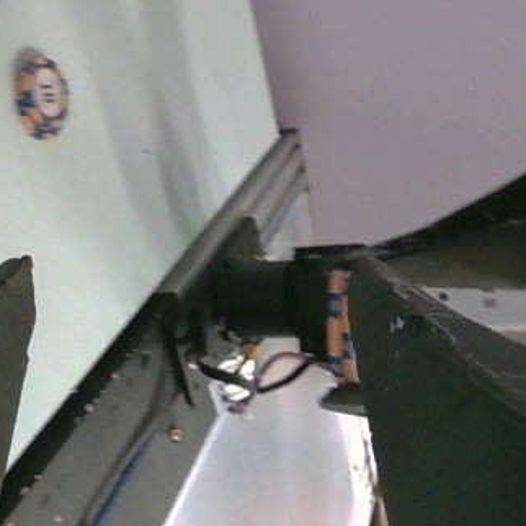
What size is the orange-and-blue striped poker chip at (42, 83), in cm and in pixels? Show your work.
Actual size ≈ 4.8 cm
Edge pixels: (42, 54), (42, 139)
Size in the image = 139 − 54 = 85 px
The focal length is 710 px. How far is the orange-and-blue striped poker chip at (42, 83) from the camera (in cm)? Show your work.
Distance = focal length × actual size / size in the image = 710 × 4.8 / 85 = 40.1 cm
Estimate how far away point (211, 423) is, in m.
0.55
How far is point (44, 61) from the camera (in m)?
0.40
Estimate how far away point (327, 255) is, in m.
0.51
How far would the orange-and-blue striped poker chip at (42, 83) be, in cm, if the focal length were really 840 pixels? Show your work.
Distance = focal length × actual size / size in the image = 840 × 4.8 / 85 = 47.4 cm
